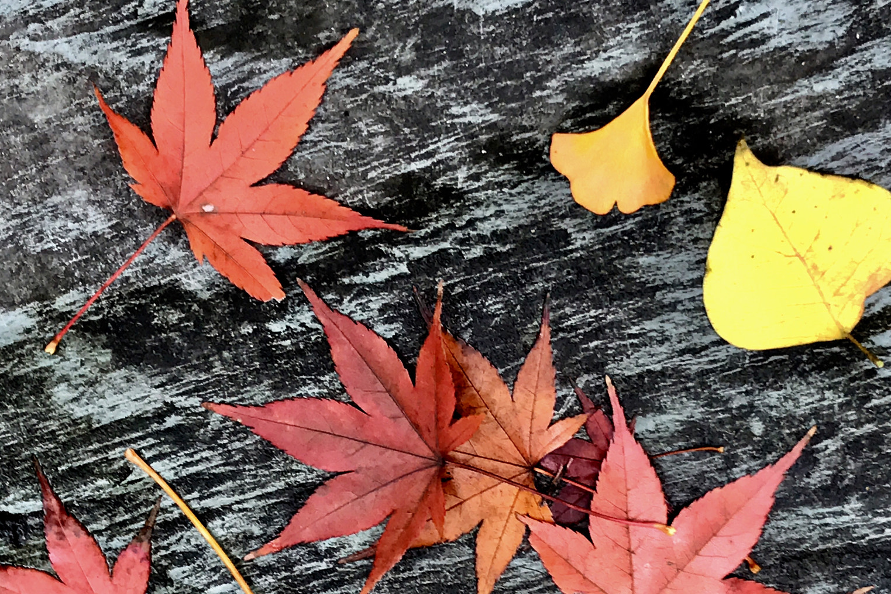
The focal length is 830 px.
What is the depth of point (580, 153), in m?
0.15
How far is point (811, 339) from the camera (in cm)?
15.7
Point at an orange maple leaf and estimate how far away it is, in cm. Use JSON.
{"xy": [228, 163], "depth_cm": 15.3}
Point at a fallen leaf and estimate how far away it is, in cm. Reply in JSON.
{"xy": [675, 577], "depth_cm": 15.7}
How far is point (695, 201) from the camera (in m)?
0.16
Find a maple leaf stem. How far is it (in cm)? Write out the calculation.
Position in the image: (564, 501)
Endpoints: (449, 463), (671, 532)
Apparent size = √((671 - 449)² + (532 - 463)²) = 232 px
Physical size ≈ 4.3 cm
Depth = focal length · physical size / apparent size = 830 · 4.3 / 232 = 15.4 cm
